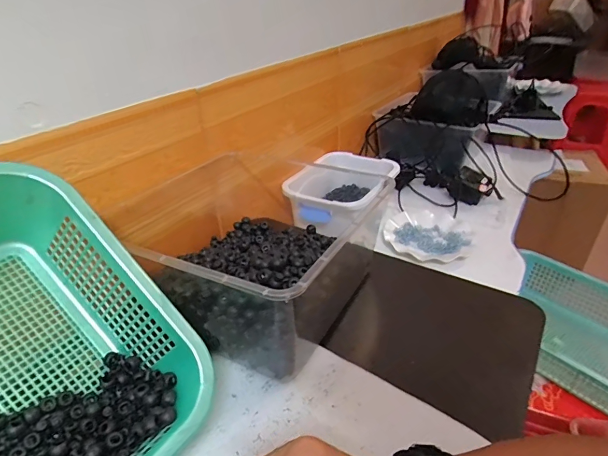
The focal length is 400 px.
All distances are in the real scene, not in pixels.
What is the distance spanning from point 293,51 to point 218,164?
158.1 centimetres

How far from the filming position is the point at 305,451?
0.239 meters

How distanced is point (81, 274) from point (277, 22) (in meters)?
1.969

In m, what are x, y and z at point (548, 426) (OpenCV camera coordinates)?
(0.469, 0.381, 0.757)

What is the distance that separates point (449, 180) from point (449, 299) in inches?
23.58

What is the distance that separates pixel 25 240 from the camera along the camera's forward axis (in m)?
0.418

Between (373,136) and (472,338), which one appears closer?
(472,338)

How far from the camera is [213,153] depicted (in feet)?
2.213

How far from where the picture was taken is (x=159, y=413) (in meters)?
0.353

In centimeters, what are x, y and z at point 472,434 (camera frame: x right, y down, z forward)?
(15.9, 19.4, 37.2)

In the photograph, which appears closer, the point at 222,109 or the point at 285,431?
the point at 285,431

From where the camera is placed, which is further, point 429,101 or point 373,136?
point 373,136

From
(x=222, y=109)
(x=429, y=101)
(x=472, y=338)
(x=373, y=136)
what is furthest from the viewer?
(x=373, y=136)

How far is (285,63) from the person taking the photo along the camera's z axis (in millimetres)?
784

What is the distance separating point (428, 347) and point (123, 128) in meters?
0.468

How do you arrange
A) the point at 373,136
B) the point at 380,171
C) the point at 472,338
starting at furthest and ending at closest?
the point at 373,136 → the point at 380,171 → the point at 472,338

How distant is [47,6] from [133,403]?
4.230 ft

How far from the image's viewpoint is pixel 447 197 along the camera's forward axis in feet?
3.460

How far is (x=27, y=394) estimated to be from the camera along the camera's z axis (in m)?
0.372

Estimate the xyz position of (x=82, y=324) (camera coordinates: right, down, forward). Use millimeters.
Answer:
(-236, 103, 421)

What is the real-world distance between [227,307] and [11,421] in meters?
0.207

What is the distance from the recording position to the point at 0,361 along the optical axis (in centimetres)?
37.5

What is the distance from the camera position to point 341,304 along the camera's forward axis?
516 millimetres
